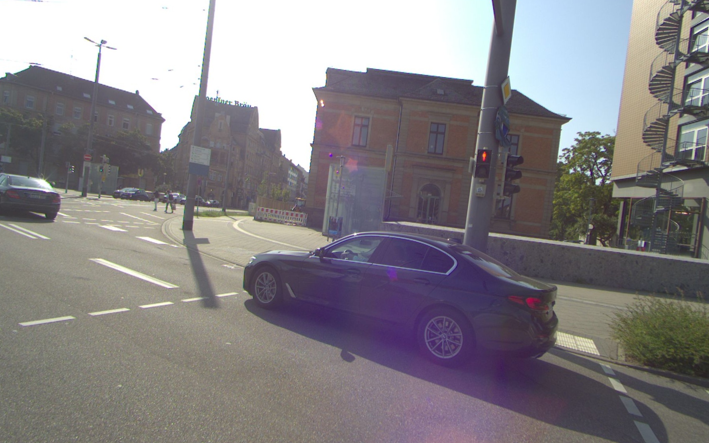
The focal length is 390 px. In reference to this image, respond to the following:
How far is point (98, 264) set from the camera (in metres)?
8.06

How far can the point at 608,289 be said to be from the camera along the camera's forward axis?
1320cm

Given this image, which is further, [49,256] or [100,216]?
[100,216]

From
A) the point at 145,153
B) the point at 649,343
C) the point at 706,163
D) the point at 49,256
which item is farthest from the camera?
the point at 145,153

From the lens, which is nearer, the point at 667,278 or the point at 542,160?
the point at 667,278

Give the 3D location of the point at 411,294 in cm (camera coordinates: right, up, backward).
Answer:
(72, -87, -488)

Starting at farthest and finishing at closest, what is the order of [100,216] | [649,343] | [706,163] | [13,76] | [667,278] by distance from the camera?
[13,76] > [706,163] > [100,216] > [667,278] > [649,343]

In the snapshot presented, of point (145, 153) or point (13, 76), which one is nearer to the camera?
point (13, 76)

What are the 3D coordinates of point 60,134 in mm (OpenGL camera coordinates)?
(-52033, 14824, -69809)

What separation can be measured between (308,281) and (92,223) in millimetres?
14004

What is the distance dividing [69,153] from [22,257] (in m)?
71.0

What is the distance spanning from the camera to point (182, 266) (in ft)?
30.3

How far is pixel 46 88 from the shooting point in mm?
67859

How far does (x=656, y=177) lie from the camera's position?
28537mm

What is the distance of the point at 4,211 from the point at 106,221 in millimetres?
3856

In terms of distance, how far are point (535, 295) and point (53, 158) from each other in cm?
8554

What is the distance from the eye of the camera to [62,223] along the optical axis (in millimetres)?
14351

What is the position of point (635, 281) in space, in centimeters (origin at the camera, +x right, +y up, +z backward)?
(1002, -204, -1392)

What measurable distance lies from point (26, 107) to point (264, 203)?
5600cm

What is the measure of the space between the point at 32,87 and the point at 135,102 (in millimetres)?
16449

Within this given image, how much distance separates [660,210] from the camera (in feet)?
90.0

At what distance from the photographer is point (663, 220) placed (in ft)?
96.6

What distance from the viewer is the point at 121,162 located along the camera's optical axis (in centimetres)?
7020
